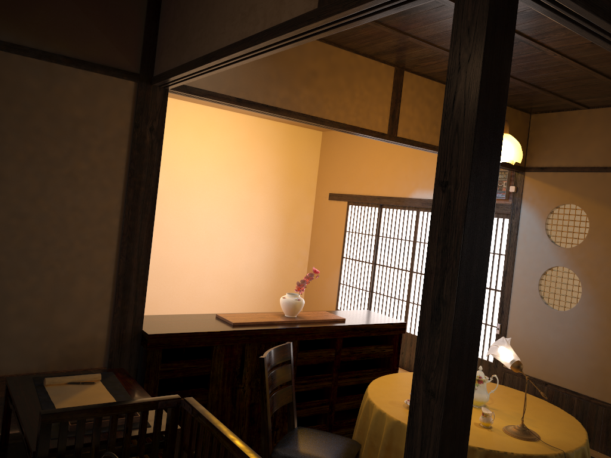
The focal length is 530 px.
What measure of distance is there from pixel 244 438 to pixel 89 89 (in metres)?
2.44

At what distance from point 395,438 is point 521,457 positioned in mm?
649

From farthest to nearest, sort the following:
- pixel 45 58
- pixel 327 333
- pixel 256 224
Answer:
pixel 256 224, pixel 327 333, pixel 45 58

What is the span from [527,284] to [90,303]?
13.5 ft

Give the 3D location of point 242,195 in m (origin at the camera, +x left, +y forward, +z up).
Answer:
(0.90, 7.55, 0.26)

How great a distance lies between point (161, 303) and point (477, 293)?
245 inches

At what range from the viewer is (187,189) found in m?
7.06

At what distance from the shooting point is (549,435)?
2987 millimetres

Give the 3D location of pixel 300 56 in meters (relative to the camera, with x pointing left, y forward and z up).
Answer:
(0.04, 3.74, 1.11)

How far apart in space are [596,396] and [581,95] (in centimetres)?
264

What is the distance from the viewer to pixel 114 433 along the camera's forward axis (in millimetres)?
2142

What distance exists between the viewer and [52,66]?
2844mm

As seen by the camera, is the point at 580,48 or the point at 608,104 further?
the point at 608,104

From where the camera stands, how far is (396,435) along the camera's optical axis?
9.69 ft

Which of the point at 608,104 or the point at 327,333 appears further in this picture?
the point at 608,104

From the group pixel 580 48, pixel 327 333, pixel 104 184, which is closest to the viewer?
pixel 104 184

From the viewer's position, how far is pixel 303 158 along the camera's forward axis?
811 centimetres

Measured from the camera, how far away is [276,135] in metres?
7.80

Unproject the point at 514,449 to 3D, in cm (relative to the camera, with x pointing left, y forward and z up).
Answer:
(-108, 273, -122)

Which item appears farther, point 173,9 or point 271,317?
point 271,317

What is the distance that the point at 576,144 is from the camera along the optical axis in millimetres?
4986

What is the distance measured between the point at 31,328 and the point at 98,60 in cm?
153

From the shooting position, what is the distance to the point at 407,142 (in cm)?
440
